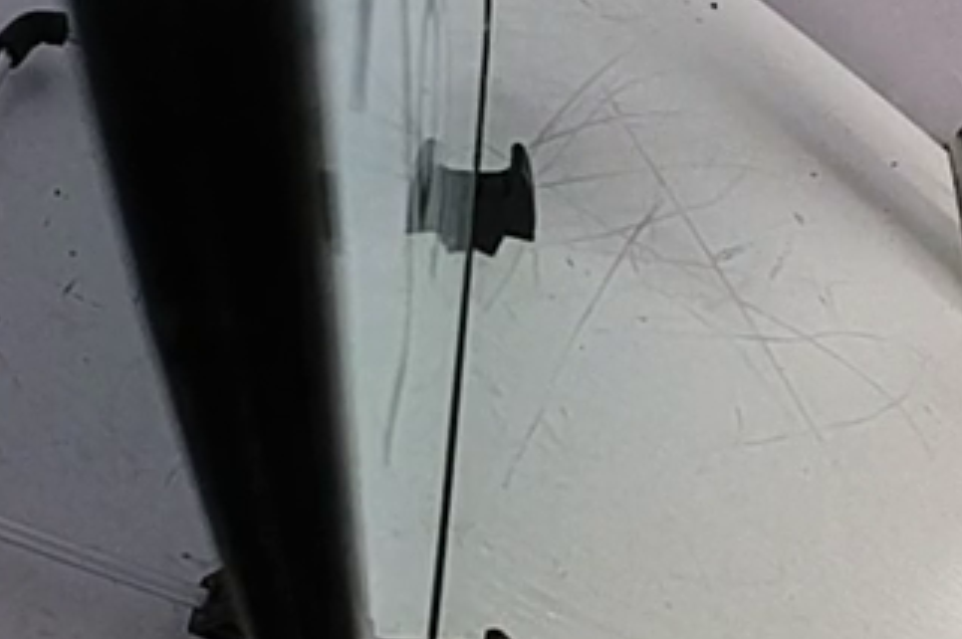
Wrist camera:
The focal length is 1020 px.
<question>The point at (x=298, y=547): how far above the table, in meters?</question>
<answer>Approximately 0.160 meters.</answer>
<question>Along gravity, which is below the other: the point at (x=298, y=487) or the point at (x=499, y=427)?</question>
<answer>The point at (x=499, y=427).</answer>
